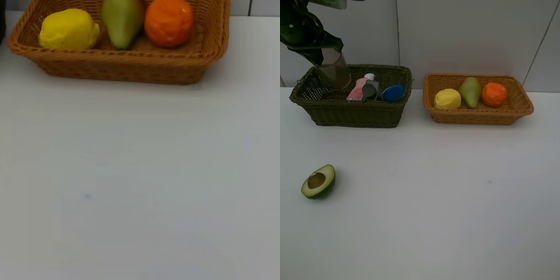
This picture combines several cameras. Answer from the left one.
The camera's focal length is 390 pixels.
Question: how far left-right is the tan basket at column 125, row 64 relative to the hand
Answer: left: 1.8 centimetres

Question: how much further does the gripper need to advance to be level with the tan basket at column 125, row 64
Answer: around 42.2 centimetres

